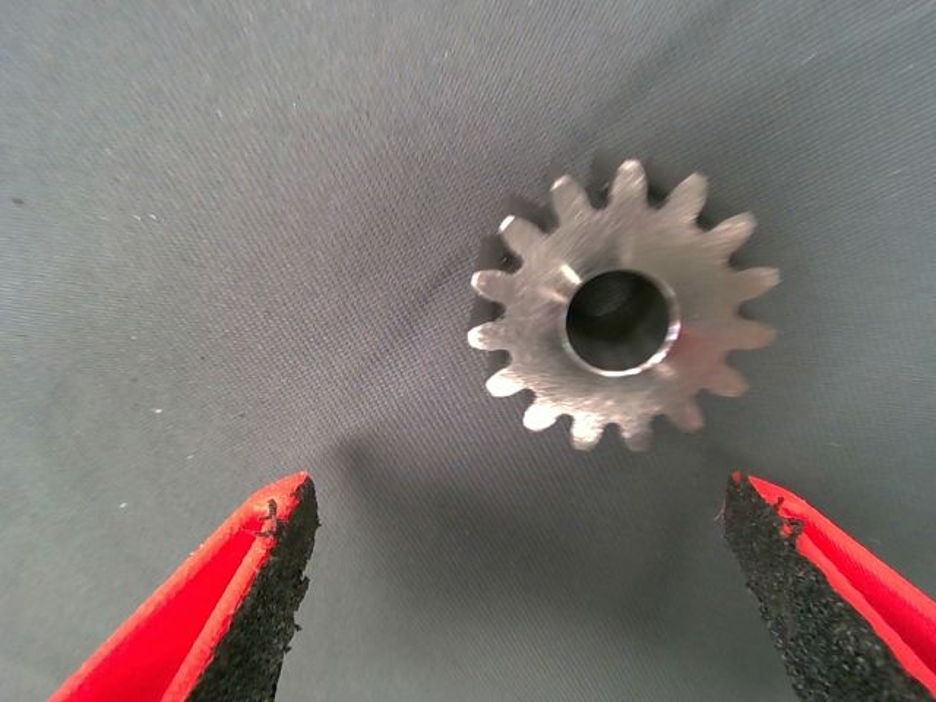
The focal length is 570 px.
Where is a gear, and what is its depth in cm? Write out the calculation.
Position in the image: (622, 357)
Edge pixels: (614, 424), (635, 162)
Span in pixels = sqrt((635 - 614)^2 + (424 - 162)^2) = 263 px
Real span: about 3.8 cm
Distance from the camera = focal length * real span / span in pixels = 570 * 3.8 / 263 = 8.2 cm
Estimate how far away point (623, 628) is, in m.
0.132
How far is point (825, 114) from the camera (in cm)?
8.8
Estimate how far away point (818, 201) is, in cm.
9.3
